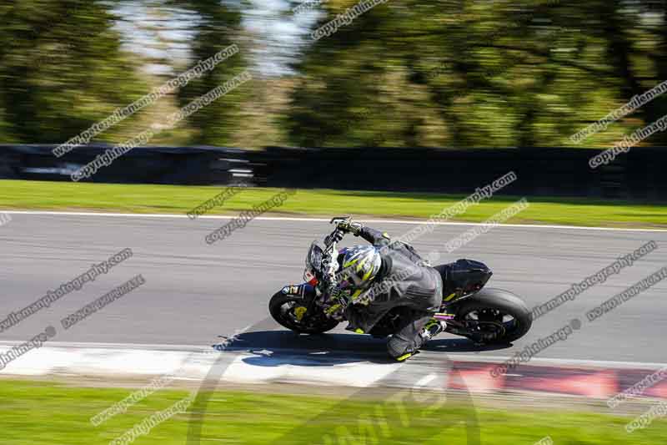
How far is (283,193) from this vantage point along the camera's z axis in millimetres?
33656

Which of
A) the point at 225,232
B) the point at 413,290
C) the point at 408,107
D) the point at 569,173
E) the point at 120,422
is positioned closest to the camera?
the point at 120,422

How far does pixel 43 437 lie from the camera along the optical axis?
1064 centimetres

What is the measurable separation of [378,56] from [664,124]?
8237 mm

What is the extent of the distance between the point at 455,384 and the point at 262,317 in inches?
149

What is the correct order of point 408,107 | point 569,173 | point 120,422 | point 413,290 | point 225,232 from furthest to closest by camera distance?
point 408,107 → point 569,173 → point 225,232 → point 413,290 → point 120,422

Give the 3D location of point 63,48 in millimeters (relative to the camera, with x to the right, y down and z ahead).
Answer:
(-8287, -5354, 50469)

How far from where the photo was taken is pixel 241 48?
49469 millimetres

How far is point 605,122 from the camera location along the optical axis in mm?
44031

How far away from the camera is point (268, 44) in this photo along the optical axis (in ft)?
159

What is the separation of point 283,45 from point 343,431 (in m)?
37.4

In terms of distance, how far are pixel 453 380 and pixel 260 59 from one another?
35929 millimetres

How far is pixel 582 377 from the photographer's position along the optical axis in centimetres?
1409

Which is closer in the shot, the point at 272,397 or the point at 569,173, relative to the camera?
the point at 272,397

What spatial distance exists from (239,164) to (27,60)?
52.8 feet

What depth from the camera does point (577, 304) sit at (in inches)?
723

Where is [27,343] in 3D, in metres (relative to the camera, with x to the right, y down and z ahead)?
(-2.88, 1.14, 15.44)

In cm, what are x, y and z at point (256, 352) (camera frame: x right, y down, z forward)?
(-71, 120, 1515)

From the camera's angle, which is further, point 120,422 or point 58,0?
point 58,0

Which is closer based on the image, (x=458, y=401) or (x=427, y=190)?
(x=458, y=401)

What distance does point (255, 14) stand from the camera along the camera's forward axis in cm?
4894

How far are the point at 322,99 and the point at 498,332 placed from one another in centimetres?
3135

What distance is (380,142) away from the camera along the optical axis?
1820 inches
